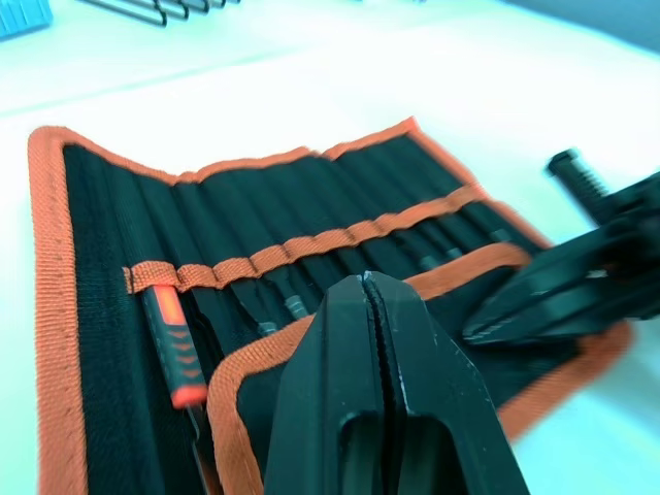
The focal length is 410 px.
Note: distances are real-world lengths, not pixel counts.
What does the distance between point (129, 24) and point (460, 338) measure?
1.094 ft

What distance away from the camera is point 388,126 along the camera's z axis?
0.814ft

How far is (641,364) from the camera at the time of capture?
6.23 inches

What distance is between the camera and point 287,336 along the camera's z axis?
5.32 inches

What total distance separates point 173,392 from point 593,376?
0.484 feet

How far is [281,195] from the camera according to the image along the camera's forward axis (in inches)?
7.46

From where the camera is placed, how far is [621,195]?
0.165 meters

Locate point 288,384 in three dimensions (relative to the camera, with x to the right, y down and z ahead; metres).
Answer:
(-0.007, 0.022, 0.065)

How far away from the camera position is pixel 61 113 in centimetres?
20.8

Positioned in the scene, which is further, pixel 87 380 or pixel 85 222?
pixel 85 222

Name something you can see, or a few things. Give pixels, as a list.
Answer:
- orange band (309, 249)

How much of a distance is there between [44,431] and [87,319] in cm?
3.3

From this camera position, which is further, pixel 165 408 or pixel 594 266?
pixel 594 266

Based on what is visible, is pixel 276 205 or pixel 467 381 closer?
pixel 467 381

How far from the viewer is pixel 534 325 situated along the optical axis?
148 mm

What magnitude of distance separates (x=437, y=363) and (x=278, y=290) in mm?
97

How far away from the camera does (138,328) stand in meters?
0.125

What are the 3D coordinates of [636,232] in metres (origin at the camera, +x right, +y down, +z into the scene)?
(0.113, -0.005, 0.148)
